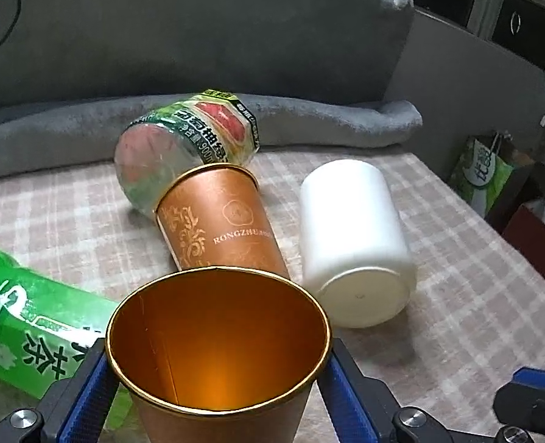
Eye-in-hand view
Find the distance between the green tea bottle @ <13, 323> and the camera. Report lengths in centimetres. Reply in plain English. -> 12.4 cm, roughly.
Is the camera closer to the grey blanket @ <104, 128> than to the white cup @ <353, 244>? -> no
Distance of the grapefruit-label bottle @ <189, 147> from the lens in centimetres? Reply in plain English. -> Roughly 22.6 cm.
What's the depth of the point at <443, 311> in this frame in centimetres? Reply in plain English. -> Approximately 26.9 cm.
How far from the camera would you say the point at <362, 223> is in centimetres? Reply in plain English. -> I'd estimate 21.5 cm.
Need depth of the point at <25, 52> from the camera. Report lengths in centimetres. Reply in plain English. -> Approximately 25.5 cm.
